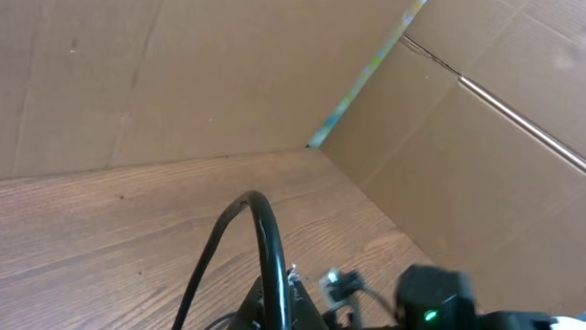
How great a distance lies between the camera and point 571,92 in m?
0.82

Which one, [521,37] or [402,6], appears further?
[402,6]

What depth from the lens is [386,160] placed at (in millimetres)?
1079

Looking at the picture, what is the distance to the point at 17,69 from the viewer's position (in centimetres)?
41.1

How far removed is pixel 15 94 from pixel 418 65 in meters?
0.94

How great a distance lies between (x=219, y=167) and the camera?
80.8cm

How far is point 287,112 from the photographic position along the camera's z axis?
0.92 meters

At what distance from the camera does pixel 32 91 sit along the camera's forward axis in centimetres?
44.0

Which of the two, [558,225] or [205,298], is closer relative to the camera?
[205,298]

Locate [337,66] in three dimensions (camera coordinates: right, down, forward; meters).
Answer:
(0.120, -0.267, 0.934)

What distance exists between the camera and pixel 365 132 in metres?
1.11

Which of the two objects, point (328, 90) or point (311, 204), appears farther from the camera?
point (328, 90)

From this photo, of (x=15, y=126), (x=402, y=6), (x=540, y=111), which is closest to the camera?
(x=15, y=126)

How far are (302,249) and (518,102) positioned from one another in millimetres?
662

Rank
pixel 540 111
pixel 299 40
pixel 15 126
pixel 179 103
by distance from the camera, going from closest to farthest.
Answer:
1. pixel 15 126
2. pixel 179 103
3. pixel 299 40
4. pixel 540 111

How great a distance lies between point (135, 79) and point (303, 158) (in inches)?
24.93

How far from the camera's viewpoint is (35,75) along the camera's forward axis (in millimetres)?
429

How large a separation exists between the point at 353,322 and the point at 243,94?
51.6cm

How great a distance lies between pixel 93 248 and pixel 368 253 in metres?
0.63

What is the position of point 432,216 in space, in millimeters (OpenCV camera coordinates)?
(413, 152, 1015)

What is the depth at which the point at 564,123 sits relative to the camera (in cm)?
82.9

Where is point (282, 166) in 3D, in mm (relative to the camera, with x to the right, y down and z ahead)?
(-32, 3, 976)

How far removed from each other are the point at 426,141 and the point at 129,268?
0.85 metres
